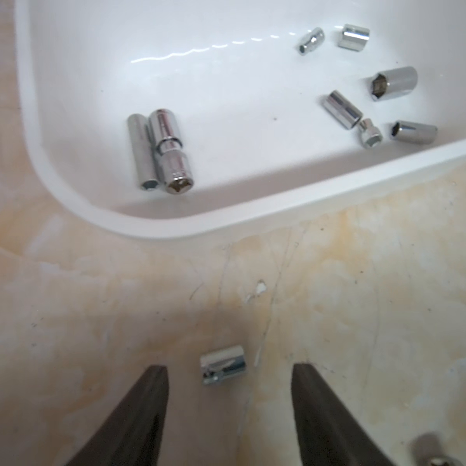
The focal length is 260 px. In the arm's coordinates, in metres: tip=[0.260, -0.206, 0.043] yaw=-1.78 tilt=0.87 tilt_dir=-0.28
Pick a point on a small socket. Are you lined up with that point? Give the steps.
Small socket: at (223, 364)
Going straight down, the gripper lands at: (223, 371)
Gap right in the picture ≈ 0.000 m
Gap up in the picture ≈ 0.002 m
Picture right, in the arm's axes = (cos(yaw), sin(yaw)) = (cos(-1.78), sin(-1.78)) = (-0.208, -0.978)
Picture up, in the arm's axes = (-sin(yaw), cos(yaw)) = (0.978, -0.208)
Move = gap right × picture right + gap up × picture up = 0.000 × (-0.208, -0.978) + 0.002 × (0.978, -0.208) = (0.002, 0.000) m
New position = tip + move = (0.260, -0.206) + (0.002, 0.000) = (0.262, -0.206) m
Distance to move = √(0.002² + 0.000²) = 0.002 m
Lined up (within 0.02 m)? 0.002 < 0.02, so yes
